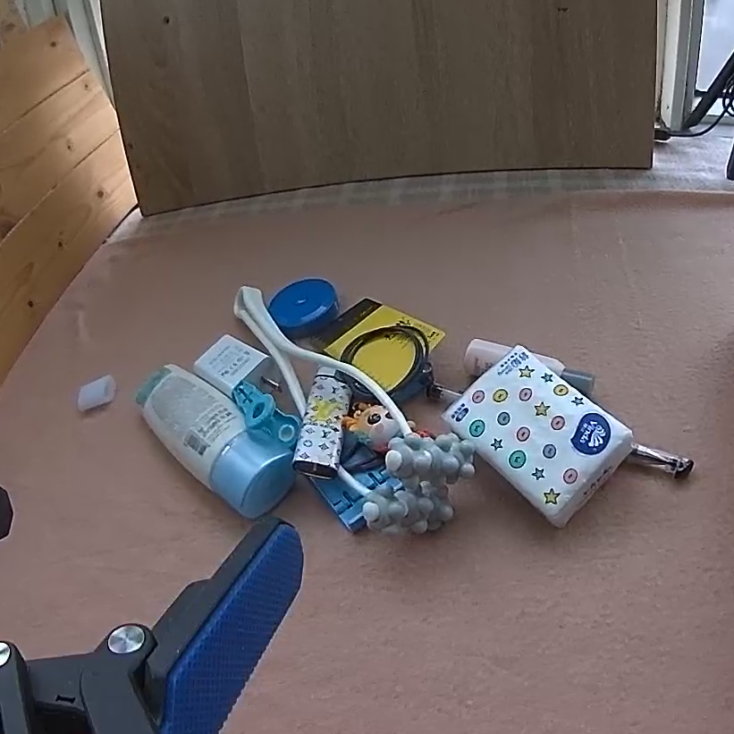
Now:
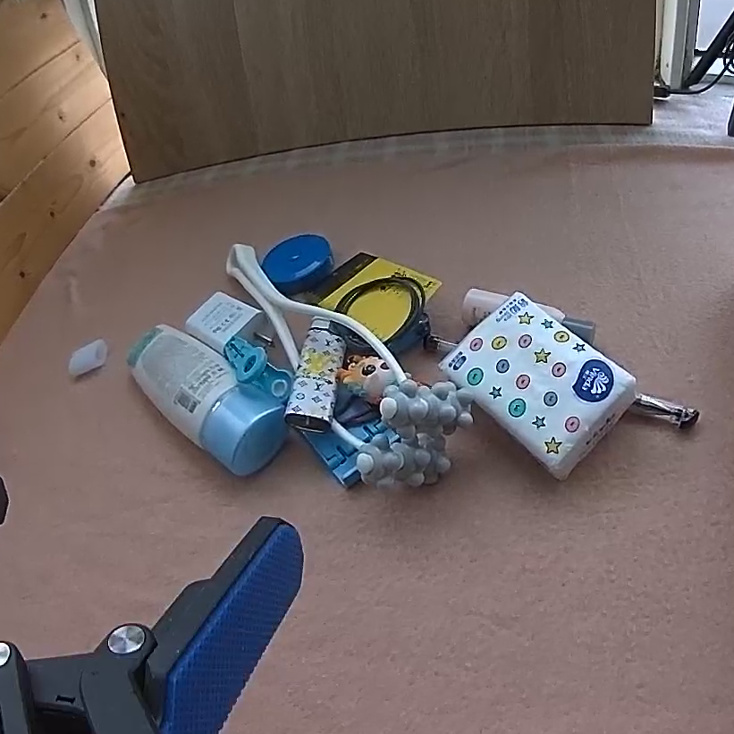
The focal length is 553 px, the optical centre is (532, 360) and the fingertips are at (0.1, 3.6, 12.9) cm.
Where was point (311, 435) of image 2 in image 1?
[318, 481]
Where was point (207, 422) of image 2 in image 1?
[217, 465]
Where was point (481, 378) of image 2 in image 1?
[483, 430]
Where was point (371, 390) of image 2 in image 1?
[376, 438]
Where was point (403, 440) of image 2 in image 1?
[407, 488]
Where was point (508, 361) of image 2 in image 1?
[509, 414]
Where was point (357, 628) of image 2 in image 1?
[363, 667]
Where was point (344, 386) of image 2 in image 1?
[350, 434]
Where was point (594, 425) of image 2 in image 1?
[591, 476]
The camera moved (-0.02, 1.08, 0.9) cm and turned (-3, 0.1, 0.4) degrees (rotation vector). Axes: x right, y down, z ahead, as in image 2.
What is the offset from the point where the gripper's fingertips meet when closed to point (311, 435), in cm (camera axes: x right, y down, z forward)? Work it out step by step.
In image 1: (318, 481)
Lens distortion: too large to triangulate
Depth by eye ~ 24.6 cm
Right of the camera ~ -10.5 cm
Down from the camera ~ 3.5 cm
From the fingertips = (right, down, depth) - fingertips = (-10.5, 3.5, 24.6) - (0.1, 3.6, 12.9) = (-10.6, -0.1, 11.7) cm
Between the fingers? no
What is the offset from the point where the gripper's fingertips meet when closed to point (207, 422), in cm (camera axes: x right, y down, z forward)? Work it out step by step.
In image 1: (217, 465)
Lens distortion: too large to triangulate
Depth by eye ~ 23.0 cm
Right of the camera ~ -15.5 cm
Down from the camera ~ 2.9 cm
From the fingertips = (right, down, depth) - fingertips = (-15.5, 2.9, 23.0) - (0.1, 3.6, 12.9) = (-15.6, -0.7, 10.1) cm
Between the fingers? no
